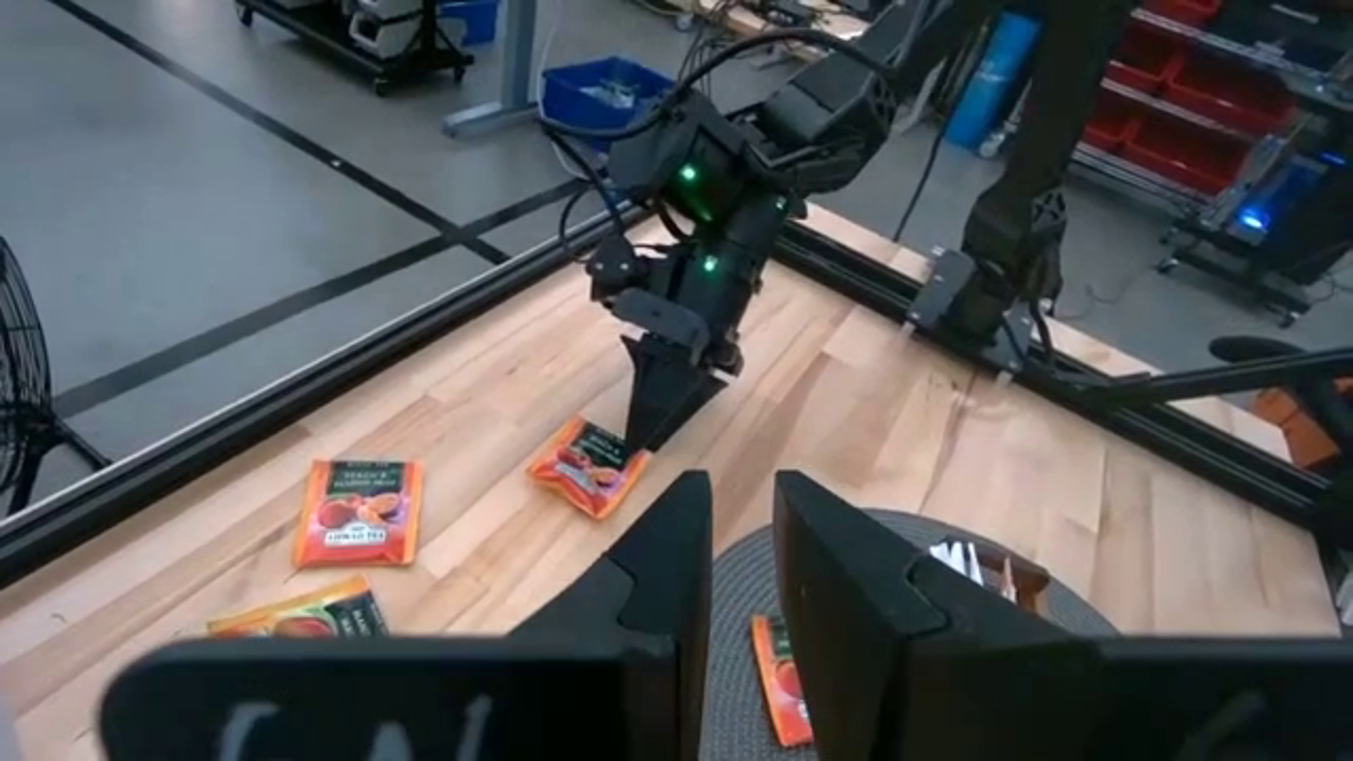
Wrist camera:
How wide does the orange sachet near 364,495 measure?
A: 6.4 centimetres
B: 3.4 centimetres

A

